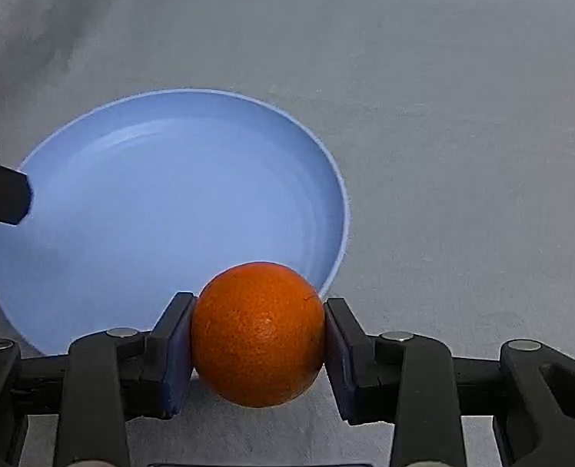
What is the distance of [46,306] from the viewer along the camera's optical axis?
0.936 feet

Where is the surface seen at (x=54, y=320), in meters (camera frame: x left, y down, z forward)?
(0.121, 0.047, 0.281)

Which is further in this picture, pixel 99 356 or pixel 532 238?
pixel 532 238

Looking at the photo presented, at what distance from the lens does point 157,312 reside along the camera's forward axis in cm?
28.7

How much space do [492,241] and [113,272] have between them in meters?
0.21

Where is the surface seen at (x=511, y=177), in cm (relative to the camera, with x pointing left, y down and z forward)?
(-14.0, -3.3, 34.0)

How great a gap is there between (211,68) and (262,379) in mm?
335

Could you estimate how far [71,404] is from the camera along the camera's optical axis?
0.07 metres

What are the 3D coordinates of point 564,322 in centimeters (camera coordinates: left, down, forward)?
(-14.7, 5.0, 28.0)

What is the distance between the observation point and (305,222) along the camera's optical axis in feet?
1.02

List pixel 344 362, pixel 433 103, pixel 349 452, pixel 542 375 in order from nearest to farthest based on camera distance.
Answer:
1. pixel 542 375
2. pixel 344 362
3. pixel 349 452
4. pixel 433 103

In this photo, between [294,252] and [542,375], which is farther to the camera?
[294,252]

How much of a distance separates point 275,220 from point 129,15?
262mm

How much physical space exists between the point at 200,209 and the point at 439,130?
165 millimetres

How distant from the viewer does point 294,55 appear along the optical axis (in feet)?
1.38

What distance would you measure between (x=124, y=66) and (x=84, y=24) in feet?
0.18

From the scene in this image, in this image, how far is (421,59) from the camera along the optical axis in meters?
0.41

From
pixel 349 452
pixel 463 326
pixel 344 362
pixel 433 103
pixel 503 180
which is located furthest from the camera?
pixel 433 103

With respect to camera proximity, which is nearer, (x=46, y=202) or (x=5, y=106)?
(x=46, y=202)

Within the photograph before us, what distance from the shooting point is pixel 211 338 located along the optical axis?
0.12 metres

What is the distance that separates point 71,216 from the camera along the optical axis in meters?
0.32

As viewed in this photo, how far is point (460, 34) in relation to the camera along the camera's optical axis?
426mm
